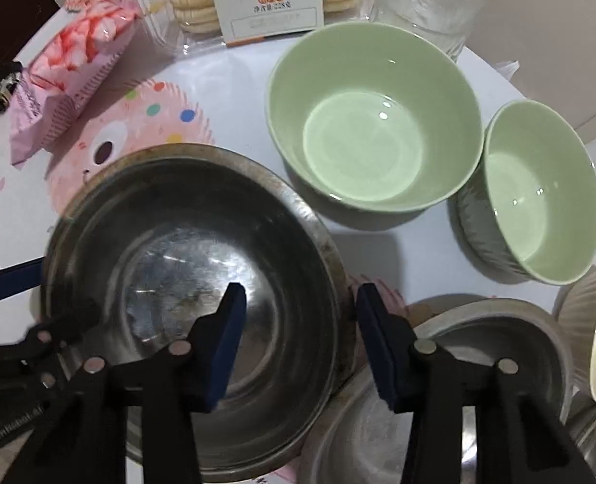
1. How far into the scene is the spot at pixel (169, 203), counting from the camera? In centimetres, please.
It's about 16.2 cm away.
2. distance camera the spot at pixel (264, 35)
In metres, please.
It's 0.197 m away.
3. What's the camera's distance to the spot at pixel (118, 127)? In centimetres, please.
The depth is 19.8 cm.
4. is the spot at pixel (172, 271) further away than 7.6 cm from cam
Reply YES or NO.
YES
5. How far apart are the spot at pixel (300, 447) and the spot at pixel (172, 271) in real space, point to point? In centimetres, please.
It comes to 13.3 cm.
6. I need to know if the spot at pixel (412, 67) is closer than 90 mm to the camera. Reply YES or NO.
NO
